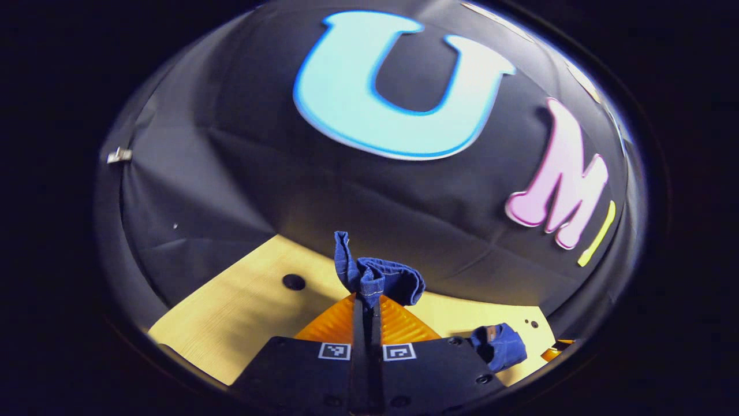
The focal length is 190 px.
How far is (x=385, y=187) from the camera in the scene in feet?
0.90

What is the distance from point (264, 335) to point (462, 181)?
1.399 ft

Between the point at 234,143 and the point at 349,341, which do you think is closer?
the point at 349,341

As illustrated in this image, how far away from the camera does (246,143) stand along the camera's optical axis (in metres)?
0.27

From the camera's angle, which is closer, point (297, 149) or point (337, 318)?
point (337, 318)

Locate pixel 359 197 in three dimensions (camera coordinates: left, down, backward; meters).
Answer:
(0.015, -0.025, -0.298)

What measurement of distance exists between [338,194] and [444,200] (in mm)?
173

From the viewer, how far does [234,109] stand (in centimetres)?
23.2

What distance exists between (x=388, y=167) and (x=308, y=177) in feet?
0.46

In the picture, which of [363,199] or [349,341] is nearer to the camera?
[349,341]

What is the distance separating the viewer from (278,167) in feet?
0.98

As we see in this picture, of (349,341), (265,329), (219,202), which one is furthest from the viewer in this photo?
(219,202)

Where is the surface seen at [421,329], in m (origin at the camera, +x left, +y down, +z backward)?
(-0.030, 0.077, -0.082)

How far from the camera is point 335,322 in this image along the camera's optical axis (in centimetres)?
9.2

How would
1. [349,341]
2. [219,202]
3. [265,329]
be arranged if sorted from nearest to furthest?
[349,341] < [265,329] < [219,202]

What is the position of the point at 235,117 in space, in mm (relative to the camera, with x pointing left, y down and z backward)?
(253, -202, -241)

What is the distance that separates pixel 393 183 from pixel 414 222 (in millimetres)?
88

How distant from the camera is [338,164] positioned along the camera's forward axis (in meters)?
0.27

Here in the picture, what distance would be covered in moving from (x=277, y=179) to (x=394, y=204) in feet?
0.73

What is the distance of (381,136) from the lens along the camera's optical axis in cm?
23.1

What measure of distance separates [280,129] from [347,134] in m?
0.12

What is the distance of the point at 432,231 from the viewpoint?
0.31 meters

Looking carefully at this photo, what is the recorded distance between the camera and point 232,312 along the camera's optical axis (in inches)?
8.32
